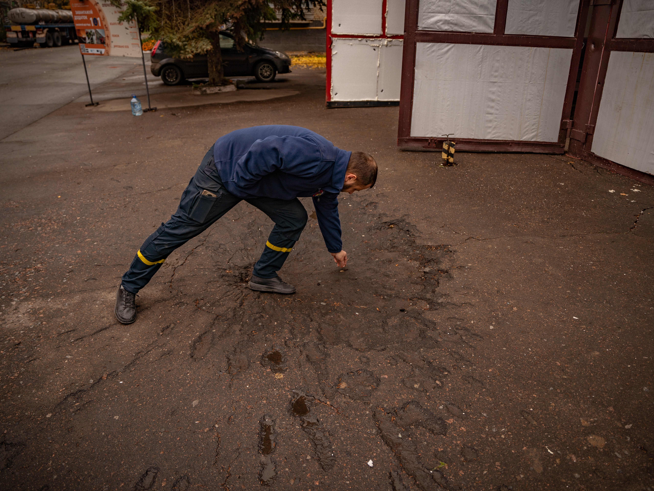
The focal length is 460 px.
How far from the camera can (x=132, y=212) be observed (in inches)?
216

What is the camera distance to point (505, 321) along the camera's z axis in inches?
133

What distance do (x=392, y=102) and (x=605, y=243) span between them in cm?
743

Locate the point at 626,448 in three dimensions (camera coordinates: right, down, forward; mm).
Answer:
(1564, 1058, 2343)

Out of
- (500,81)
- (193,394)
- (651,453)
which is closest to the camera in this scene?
(651,453)

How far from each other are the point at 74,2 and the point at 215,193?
32.2 ft

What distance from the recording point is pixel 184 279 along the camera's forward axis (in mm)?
4075

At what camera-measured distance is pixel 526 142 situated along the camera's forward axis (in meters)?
7.06

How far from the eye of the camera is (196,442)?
2493 millimetres

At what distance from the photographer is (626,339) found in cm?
311

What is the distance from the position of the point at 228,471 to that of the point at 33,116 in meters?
11.4

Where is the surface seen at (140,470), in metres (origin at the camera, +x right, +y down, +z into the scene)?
(-0.95, 1.14, 2.34)

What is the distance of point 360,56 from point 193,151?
4.79m

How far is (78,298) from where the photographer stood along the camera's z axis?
12.5ft

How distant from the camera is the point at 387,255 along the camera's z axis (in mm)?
4405

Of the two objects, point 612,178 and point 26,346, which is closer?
point 26,346

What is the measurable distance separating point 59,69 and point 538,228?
68.7 ft

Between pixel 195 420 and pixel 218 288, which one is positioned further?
pixel 218 288

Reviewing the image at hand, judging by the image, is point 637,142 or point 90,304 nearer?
point 90,304

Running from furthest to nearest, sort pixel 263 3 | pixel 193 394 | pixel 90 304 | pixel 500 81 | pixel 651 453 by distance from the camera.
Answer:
pixel 263 3 > pixel 500 81 > pixel 90 304 > pixel 193 394 > pixel 651 453

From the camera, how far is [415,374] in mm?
2899

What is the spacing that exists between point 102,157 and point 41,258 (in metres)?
3.57

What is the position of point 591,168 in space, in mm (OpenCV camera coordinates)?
(3782, -1107, 6436)
